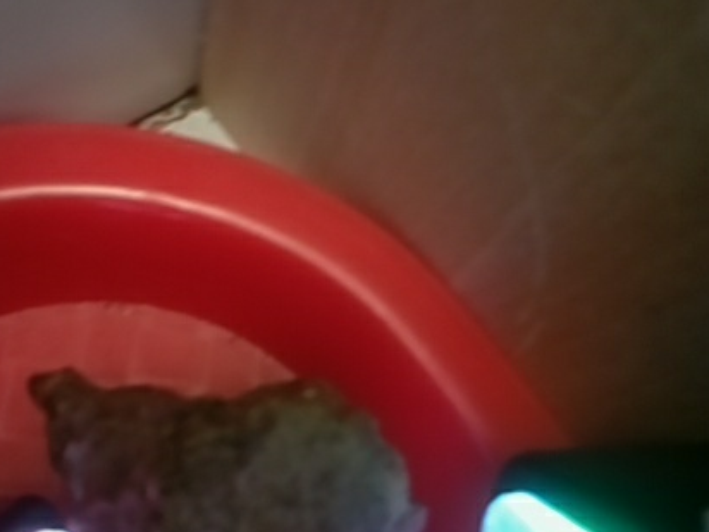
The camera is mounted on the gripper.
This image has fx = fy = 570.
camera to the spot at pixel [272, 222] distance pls 6.7 cm
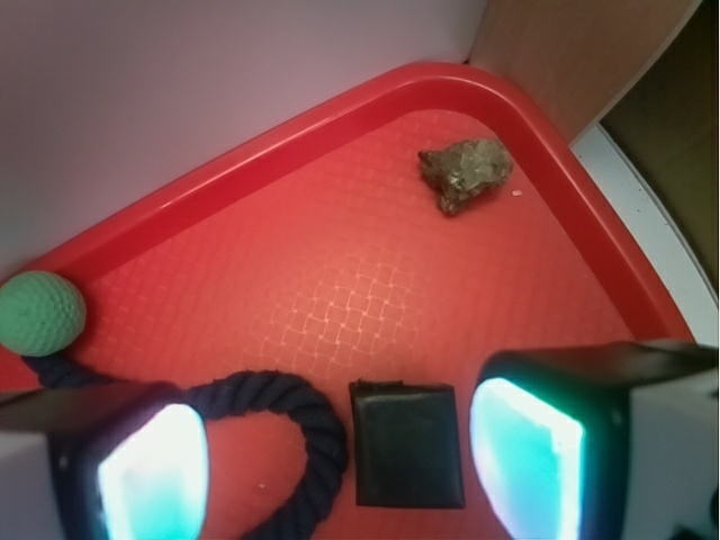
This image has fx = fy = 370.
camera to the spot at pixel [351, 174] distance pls 19.0 cm
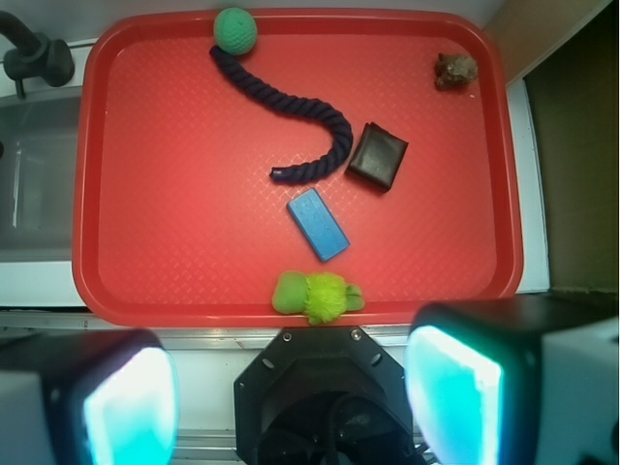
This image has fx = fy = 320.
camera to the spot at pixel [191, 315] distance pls 27.5 cm
